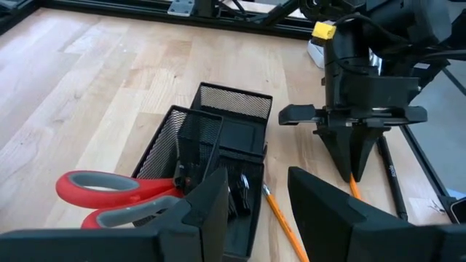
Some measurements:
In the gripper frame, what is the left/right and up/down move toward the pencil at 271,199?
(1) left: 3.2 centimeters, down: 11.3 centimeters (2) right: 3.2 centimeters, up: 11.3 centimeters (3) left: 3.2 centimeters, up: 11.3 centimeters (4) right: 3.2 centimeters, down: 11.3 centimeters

(4) right: 3.2 centimeters, down: 11.3 centimeters

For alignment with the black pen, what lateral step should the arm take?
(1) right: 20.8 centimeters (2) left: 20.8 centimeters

(1) right: 20.8 centimeters

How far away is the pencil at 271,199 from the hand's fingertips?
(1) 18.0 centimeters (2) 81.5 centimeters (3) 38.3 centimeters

(1) 18.0 centimeters

